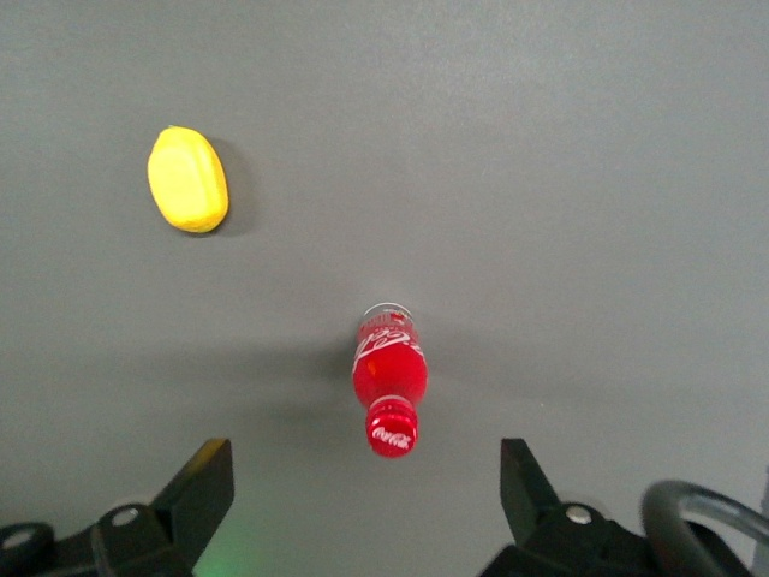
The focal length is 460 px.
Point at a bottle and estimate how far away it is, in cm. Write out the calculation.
Location: (388, 366)
Opposite edges: (353, 380), (427, 380)
Apparent size = 427 - 353 = 74 px
Physical size ≈ 4.7 cm
Depth = focal length × physical size / apparent size = 460 × 4.7 / 74 = 29.2 cm
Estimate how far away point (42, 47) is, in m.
0.359
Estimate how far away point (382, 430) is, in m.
0.239
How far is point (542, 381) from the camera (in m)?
0.433
